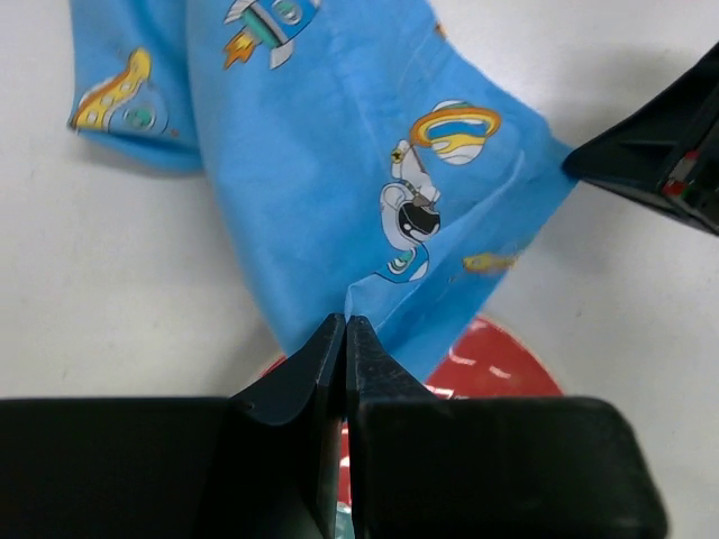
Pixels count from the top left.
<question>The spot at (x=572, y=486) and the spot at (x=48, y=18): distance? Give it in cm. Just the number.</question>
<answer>30.4</answer>
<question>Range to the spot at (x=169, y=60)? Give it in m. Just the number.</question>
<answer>0.230</answer>
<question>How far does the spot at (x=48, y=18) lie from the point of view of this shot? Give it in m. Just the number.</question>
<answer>0.227</answer>
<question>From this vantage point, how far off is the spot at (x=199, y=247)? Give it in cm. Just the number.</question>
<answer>24.3</answer>
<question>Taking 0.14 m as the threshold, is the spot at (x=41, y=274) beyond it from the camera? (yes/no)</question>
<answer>yes</answer>
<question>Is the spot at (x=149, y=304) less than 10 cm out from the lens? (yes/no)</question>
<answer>no</answer>
